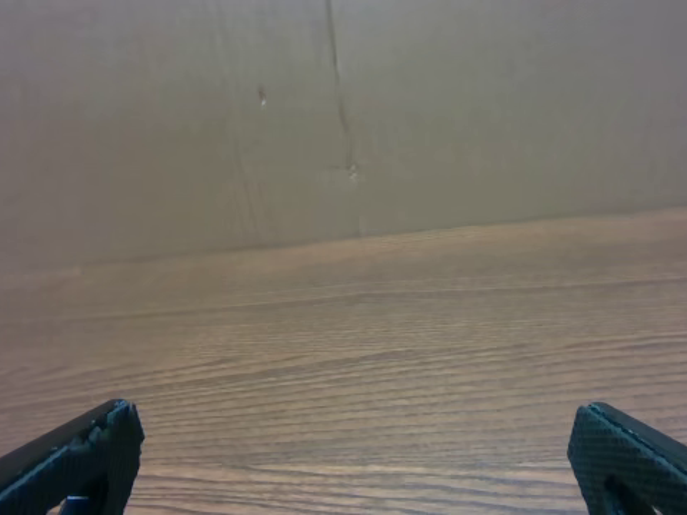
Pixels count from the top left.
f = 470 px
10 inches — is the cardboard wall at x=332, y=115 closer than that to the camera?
No
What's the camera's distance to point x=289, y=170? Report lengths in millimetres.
About 631 millimetres
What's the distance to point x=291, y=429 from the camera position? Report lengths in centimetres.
About 34.8 centimetres
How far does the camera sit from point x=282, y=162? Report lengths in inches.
About 24.7 inches
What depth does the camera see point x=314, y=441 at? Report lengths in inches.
About 13.1 inches
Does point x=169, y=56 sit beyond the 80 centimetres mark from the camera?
No
